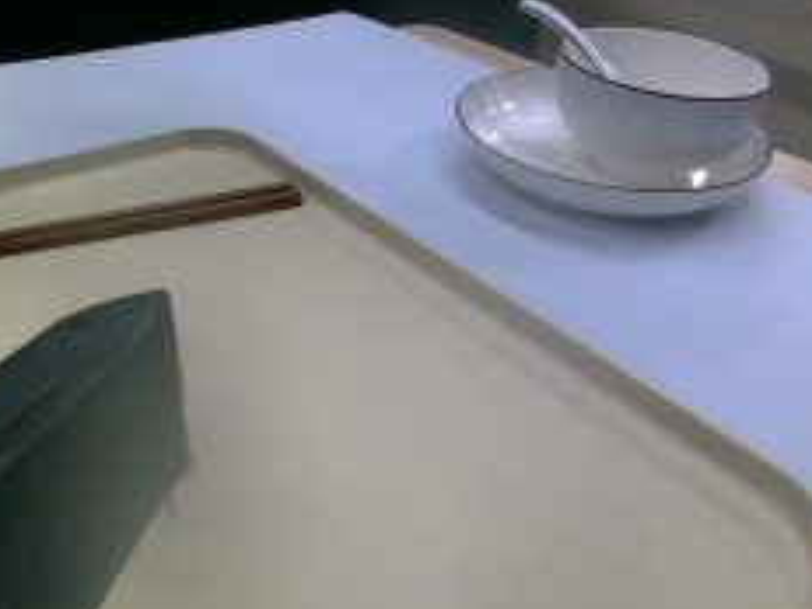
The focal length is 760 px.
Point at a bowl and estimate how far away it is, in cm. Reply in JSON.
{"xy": [659, 120], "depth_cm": 36.5}
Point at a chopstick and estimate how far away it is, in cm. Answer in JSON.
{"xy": [267, 197], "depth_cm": 36.9}
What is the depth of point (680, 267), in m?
0.361
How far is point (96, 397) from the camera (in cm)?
6.9
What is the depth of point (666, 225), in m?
0.396
